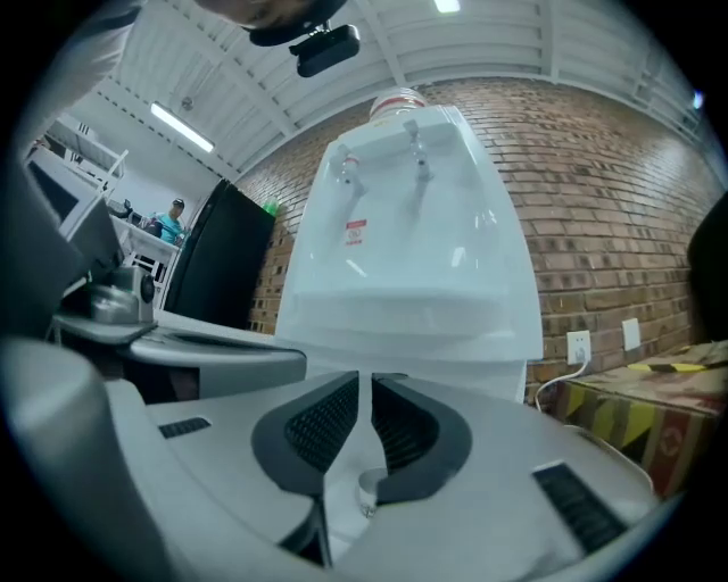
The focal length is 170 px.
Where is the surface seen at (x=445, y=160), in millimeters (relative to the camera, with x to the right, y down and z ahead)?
(122, -190, 211)

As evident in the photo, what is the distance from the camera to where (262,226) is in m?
0.880

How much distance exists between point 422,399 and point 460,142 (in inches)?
12.30

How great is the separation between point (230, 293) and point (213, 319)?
0.514 feet

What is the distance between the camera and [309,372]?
0.719ft

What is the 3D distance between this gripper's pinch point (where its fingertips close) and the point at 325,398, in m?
0.038

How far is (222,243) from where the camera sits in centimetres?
69.3

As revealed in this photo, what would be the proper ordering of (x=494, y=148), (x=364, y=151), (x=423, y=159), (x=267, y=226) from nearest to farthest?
(x=423, y=159) → (x=364, y=151) → (x=494, y=148) → (x=267, y=226)

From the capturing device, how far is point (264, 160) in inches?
67.57

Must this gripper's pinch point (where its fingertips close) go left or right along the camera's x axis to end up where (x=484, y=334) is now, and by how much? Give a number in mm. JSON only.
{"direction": "right", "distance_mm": 102}

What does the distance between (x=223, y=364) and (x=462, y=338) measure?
157 millimetres

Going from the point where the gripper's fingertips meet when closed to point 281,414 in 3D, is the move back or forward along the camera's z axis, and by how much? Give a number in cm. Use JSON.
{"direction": "back", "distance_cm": 5.4}

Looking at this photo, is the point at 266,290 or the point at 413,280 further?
the point at 266,290

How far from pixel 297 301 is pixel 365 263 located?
10.2 centimetres

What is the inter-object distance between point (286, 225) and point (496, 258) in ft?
3.370

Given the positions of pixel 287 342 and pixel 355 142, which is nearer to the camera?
pixel 287 342

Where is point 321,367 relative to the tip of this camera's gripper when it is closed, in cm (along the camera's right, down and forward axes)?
(-5.0, 5.5, 10.7)

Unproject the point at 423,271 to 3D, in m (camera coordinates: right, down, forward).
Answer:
(0.067, -0.018, 0.188)

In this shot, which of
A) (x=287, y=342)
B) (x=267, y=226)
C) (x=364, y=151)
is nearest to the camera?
(x=287, y=342)

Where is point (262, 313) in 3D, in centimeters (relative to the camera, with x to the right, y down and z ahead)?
(-51.6, 13.3, 79.0)

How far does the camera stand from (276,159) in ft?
4.826

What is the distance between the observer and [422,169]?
218 millimetres

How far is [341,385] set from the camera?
8.4 cm

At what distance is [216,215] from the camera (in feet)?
2.109

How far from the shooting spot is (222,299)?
0.713m

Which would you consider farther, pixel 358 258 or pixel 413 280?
pixel 358 258

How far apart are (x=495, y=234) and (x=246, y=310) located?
1.058 meters
